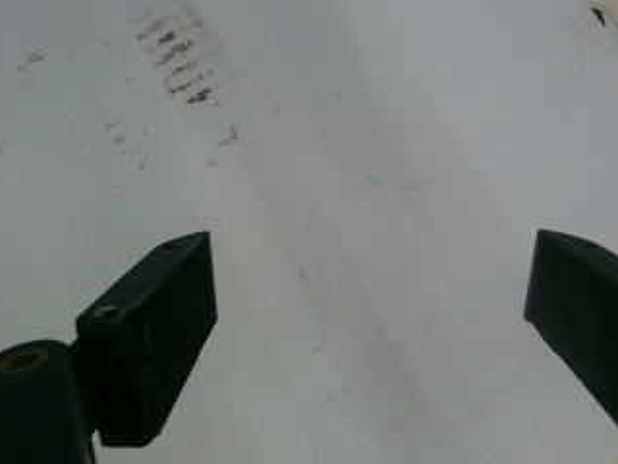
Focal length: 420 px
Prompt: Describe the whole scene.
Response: Two dark gripper fingers reach in from the left and right over a pale, whitish surface. The surface has a patch of dark brown marks near the top left, scattered specks, and faint blue lines. A small part of something beige and black shows in the top right corner.

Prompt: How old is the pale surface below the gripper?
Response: I can't tell how old the surface is from this photo.

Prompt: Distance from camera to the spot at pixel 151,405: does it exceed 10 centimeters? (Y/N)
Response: N

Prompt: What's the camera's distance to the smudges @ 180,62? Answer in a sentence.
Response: I'd estimate 26.6 centimeters.

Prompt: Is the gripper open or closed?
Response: The gripper is open, with a wide gap between its two dark fingers.

